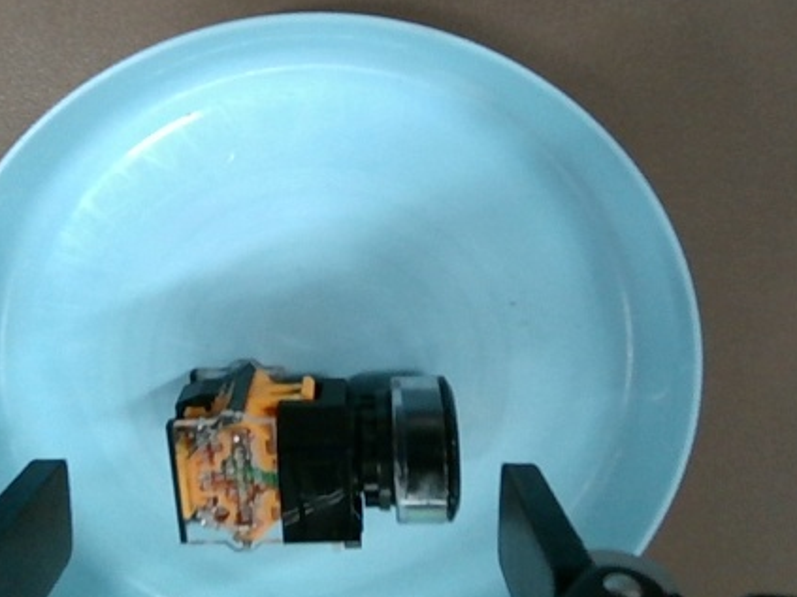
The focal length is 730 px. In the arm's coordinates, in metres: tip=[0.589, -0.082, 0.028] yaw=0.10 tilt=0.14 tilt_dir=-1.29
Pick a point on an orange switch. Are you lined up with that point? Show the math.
Orange switch: at (309, 456)
Going straight down, the gripper lands at: (284, 494)
Error right in the picture ≈ 0.007 m
Error up in the picture ≈ 0.008 m
Picture right, in the arm's axes = (cos(yaw), sin(yaw)) = (cos(0.10), sin(0.10)) = (0.995, 0.100)
Picture up, in the arm's axes = (-sin(yaw), cos(yaw)) = (-0.100, 0.995)
Move = error right × picture right + error up × picture up = 0.007 × (0.995, 0.100) + 0.008 × (-0.100, 0.995) = (0.006, 0.009) m
New position = tip + move = (0.589, -0.082) + (0.006, 0.009) = (0.595, -0.073) m
Distance to move = √(0.006² + 0.009²) = 0.011 m
Lined up (within 0.02 m)? 0.011 < 0.02, so yes
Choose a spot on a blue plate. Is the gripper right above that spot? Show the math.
Blue plate: at (285, 144)
Going straight down, the gripper lands at: (284, 494)
Error right in the picture ≈ 0.002 m
Error up in the picture ≈ 0.077 m
Picture right, in the arm's axes = (cos(yaw), sin(yaw)) = (cos(0.10), sin(0.10)) = (0.995, 0.100)
Picture up, in the arm's axes = (-sin(yaw), cos(yaw)) = (-0.100, 0.995)
Move = error right × picture right + error up × picture up = 0.002 × (0.995, 0.100) + 0.077 × (-0.100, 0.995) = (-0.006, 0.077) m
New position = tip + move = (0.589, -0.082) + (-0.006, 0.077) = (0.583, -0.005) m
Distance to move = √((-0.006)² + 0.077²) = 0.077 m
Lined up (within 0.02 m)? 0.077 ≥ 0.02, so no
